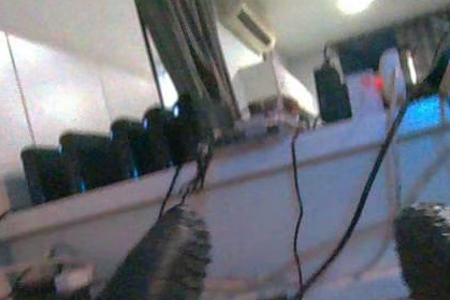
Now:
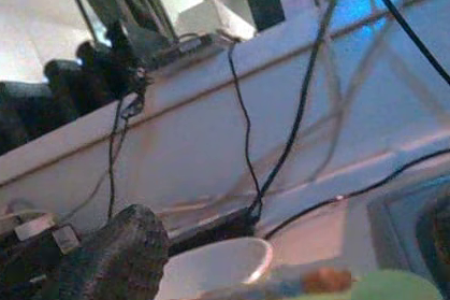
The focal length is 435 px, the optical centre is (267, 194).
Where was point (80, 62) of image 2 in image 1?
[145, 124]
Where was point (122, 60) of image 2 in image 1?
[186, 129]
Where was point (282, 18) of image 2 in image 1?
[349, 114]
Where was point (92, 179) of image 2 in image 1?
[138, 237]
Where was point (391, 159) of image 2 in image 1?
hidden
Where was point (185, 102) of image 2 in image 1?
[241, 181]
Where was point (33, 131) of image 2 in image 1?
[90, 182]
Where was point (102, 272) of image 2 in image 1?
on the gripper
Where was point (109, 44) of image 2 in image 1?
[176, 112]
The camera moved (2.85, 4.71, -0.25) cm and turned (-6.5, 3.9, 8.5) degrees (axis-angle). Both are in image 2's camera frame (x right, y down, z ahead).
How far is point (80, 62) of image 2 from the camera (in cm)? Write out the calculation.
In image 1: (145, 124)
Lens distortion: small
Corrected for the turn = (145, 124) rotated by (6.5, -3.9, -8.5) degrees = (96, 92)
Disparity in y = 92 - 62 = 30 px
Pixels from centre = 92 - 194 = -102 px
Depth = (focal length * move down - pixels from centre * move ahead) / disparity = (435 * 4.71 - (-102) * (-0.25)) / 30 = (2048.85 - 25.5) / 30 = 2023.35 / 30 = 67.4 cm
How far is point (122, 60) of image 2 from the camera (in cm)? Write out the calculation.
In image 1: (186, 129)
Lens distortion: small
Corrected for the turn = (186, 129) rotated by (6.5, -3.9, -8.5) degrees = (140, 92)
Disparity in y = 92 - 60 = 32 px
Pixels from centre = 92 - 194 = -102 px
Depth = (focal length * move down - pixels from centre * move ahead) / disparity = (435 * 4.71 - (-102) * (-0.25)) / 32 = (2048.85 - 25.5) / 32 = 2023.35 / 32 = 63.2 cm
